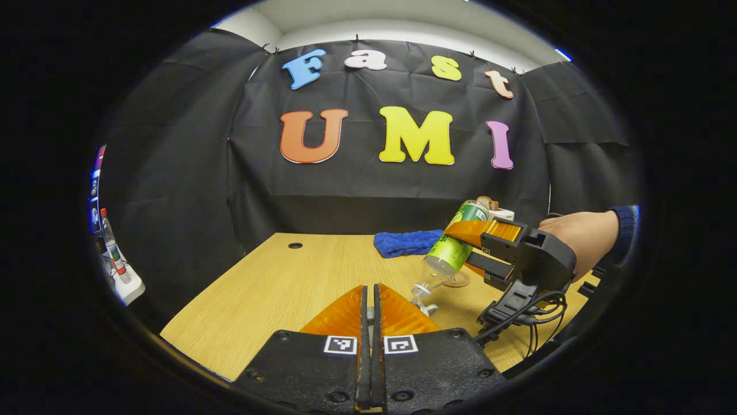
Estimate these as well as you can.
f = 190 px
Input: Please determine how far apart the surface at (472, 95) and the surface at (319, 103) are. (in cm)
Output: A straight line from the surface at (472, 95) to the surface at (319, 103) would be 79.9cm long.
Input: Find out if the surface at (479, 147) is farther than 49cm from the camera
Output: yep
Input: Let me check the distance from the surface at (390, 243) to the surface at (289, 132). (in cm)
Output: Between the surface at (390, 243) and the surface at (289, 132), the distance is 66.0cm.
Input: Given the surface at (390, 243) and the surface at (319, 103), return the one closer to the camera.
Output: Of the surface at (390, 243) and the surface at (319, 103), the shallower in depth is the surface at (390, 243).
Input: Can you tell how far the surface at (320, 100) is from the camera? (in cm)
Output: Along the camera's viewing axis, the surface at (320, 100) is 68.3cm out.
Input: Camera-to-surface at (472, 95) range? (in cm)
Output: Along the camera's viewing axis, the surface at (472, 95) is 68.0cm out.
